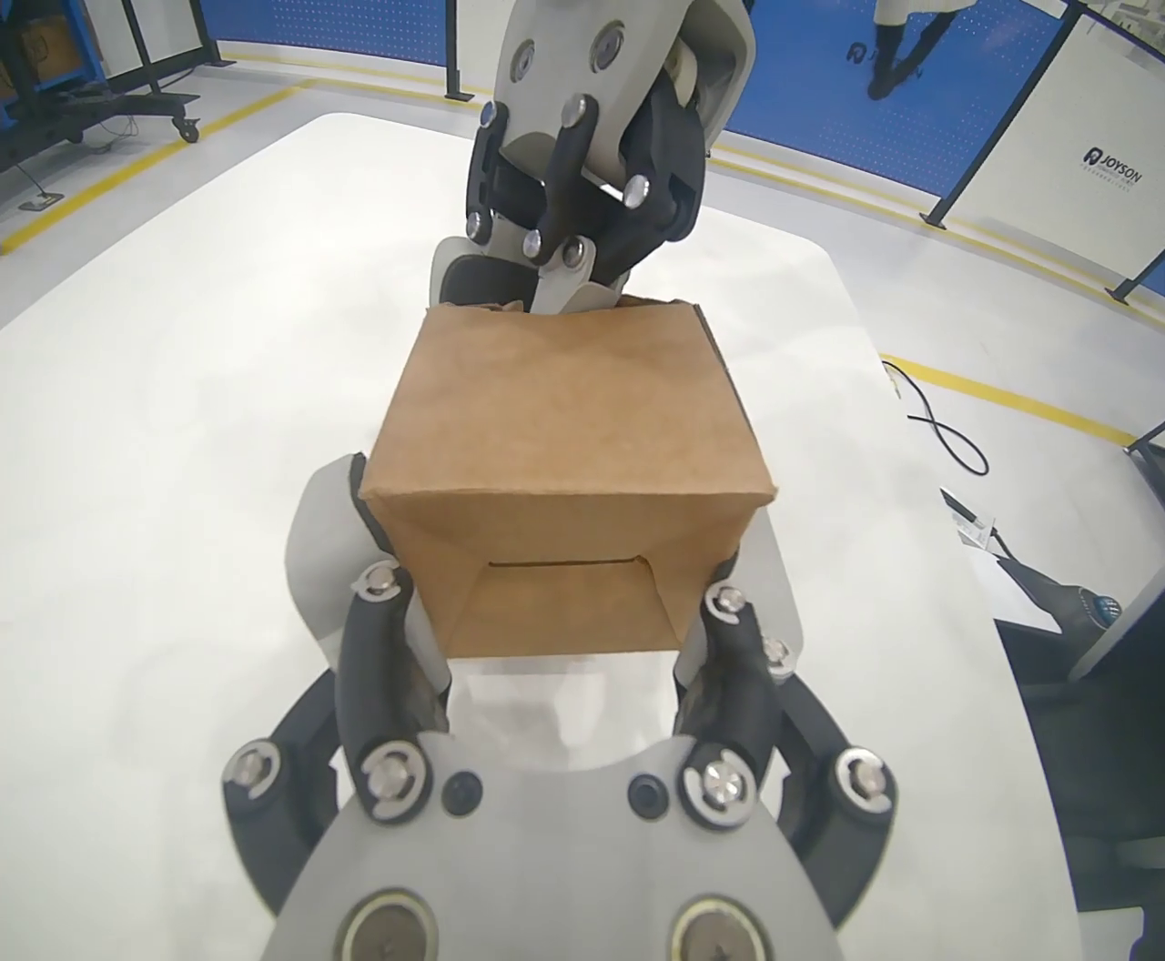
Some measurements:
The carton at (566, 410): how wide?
Close to 8.1 centimetres.

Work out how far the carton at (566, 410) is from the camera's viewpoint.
That's 10.0 centimetres.

